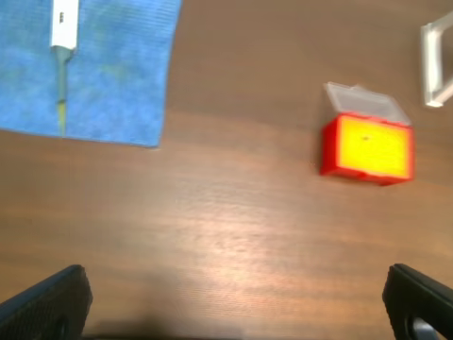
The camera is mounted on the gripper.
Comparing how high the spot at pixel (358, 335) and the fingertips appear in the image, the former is lower.
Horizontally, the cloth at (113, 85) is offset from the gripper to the left.
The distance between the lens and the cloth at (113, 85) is 453 mm.
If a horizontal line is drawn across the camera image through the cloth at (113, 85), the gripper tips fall below it.
